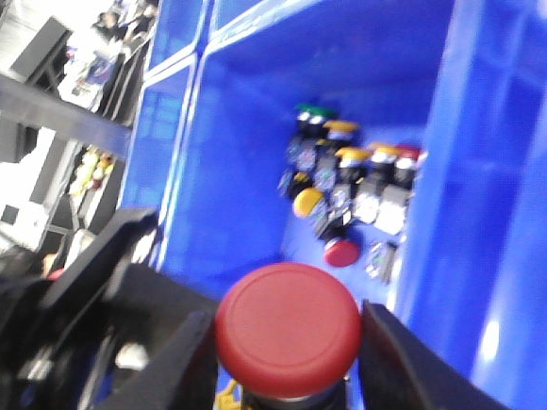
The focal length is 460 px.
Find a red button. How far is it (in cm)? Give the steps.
Location: (289, 325)
Edge pixels: (216, 330), (360, 330)
Apparent span = 360 - 216 = 144 px
True span: about 3.4 cm
Distance = focal length * true span / apparent span = 460 * 3.4 / 144 = 10.9 cm
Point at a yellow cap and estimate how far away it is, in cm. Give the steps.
Location: (310, 197)
Edge pixels: (295, 214), (315, 189)
Apparent span = sqrt((315 - 295)^2 + (214 - 189)^2) = 32 px
True span: about 4.0 cm
Distance = focal length * true span / apparent span = 460 * 4.0 / 32 = 57.5 cm
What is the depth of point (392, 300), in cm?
21.1
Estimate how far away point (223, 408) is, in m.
0.12
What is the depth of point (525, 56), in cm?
20.1
